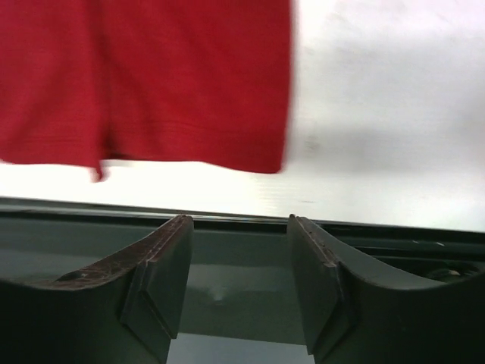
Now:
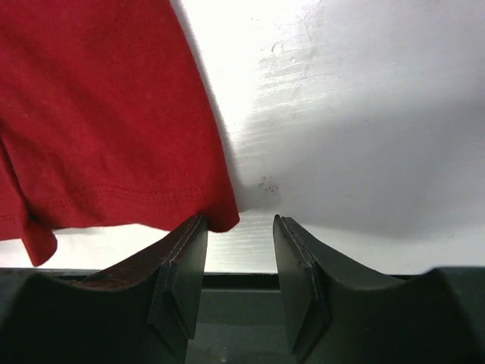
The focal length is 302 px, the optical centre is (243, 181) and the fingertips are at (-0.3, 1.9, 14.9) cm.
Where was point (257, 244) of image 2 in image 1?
[285, 191]
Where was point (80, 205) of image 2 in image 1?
[148, 135]
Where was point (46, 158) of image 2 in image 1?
[134, 86]
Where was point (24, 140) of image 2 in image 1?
[123, 67]
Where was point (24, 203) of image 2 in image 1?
[105, 121]
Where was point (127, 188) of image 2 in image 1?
[198, 127]
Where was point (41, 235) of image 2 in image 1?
[103, 157]
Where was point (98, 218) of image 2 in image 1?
[158, 151]
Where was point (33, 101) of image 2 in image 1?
[148, 35]
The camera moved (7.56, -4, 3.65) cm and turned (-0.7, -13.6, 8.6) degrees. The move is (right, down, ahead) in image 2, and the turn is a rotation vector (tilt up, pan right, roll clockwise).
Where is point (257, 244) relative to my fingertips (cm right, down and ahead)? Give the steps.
Same point in image 1: (285, 191)
Lens distortion: small
With the camera's turn undone = (285, 191) rotated by (0.7, 13.6, -8.6) degrees = (363, 175)
Shift in x = 363 − 257 = 106 px
Pixels from centre = 363 − 243 = 120 px
Depth = (focal length × move right − pixels from centre × move ahead) ÷ shift = (302 × 7.56 − 120 × 3.65) ÷ 106 = (2283.12 − 438) ÷ 106 = 1845.12 ÷ 106 = 17.4 cm
Right of the camera = (x − centre x) × depth ÷ focal length = (257 − 243) × 17.4 ÷ 302 = 0.8 cm
Down from the camera = (y − centre y) × depth ÷ focal length = (244 − 181) × 17.4 ÷ 302 = 3.6 cm
Offset = (right, down, depth) − fingertips = (0.8, 3.6, 17.4) − (-0.3, 1.9, 14.9) = (1.1, 1.7, 2.5) cm
Between the fingers? no
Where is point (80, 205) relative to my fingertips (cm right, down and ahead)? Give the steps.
Same point in image 1: (148, 135)
Lens distortion: small
With the camera's turn undone = (148, 135) rotated by (0.7, 13.6, -8.6) degrees = (217, 142)
Shift in x = 217 − 80 = 137 px
Pixels from centre = 217 − 243 = -26 px
Depth = (focal length × move right − pixels from centre × move ahead) ÷ shift = (302 × 7.56 − (-26) × 3.65) ÷ 137 = (2283.12 − (-94.9)) ÷ 137 = 2378.02 ÷ 137 = 17.4 cm
Right of the camera ≈ -9.6 cm
Down from the camera ≈ 1.4 cm
Offset = (right, down, depth) − fingertips = (-9.6, 1.4, 17.4) − (-0.3, 1.9, 14.9) = (-9.3, -0.5, 2.5) cm
Between the fingers? no
